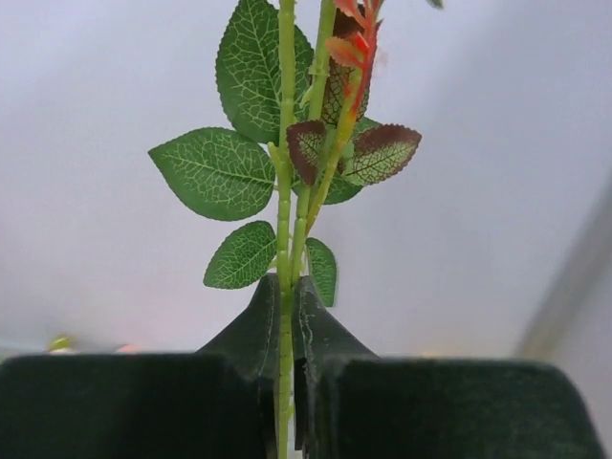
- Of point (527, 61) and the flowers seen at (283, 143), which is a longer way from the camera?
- Point (527, 61) is the farther one.
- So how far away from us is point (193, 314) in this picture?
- Roughly 0.597 metres.
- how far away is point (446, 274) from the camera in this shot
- 0.533 metres or so.
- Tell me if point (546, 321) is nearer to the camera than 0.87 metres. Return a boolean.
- True
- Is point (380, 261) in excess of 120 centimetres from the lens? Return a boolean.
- False
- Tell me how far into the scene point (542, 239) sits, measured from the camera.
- Close to 0.497 metres.
